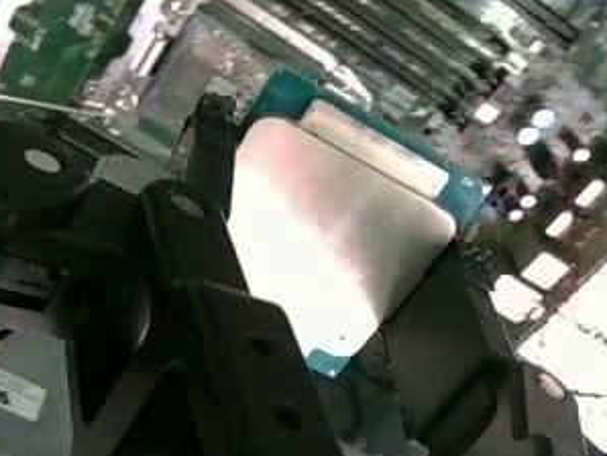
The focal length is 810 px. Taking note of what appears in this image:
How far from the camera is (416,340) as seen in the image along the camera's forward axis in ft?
0.476

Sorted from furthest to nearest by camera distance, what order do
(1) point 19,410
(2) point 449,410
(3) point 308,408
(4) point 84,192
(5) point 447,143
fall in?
1. (5) point 447,143
2. (1) point 19,410
3. (2) point 449,410
4. (4) point 84,192
5. (3) point 308,408

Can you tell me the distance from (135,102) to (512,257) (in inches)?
6.90

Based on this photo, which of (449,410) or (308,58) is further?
(308,58)

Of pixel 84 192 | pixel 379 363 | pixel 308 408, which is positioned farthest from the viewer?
pixel 379 363

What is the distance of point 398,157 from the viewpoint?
0.141 meters

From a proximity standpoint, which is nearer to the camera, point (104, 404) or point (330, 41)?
point (104, 404)

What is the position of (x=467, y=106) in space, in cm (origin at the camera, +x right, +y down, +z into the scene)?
(6.6, -4.9, 33.5)

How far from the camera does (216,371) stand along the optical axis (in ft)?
0.259

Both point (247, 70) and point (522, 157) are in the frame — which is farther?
point (522, 157)

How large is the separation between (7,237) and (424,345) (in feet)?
0.249

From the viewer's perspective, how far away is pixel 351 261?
14.9cm

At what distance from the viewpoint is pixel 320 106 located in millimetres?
135

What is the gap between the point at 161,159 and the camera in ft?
1.144

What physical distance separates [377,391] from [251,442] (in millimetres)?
341

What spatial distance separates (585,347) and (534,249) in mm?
110

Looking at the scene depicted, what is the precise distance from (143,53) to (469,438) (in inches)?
9.38

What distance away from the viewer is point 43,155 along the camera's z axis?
0.106m

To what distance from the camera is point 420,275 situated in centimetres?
15.1

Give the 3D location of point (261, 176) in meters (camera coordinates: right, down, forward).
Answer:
(-0.007, -0.009, 0.139)

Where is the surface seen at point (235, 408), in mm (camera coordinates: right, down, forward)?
(-6, 17, 75)

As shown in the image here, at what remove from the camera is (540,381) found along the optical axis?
0.119 m

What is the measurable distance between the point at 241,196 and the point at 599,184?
24.7cm
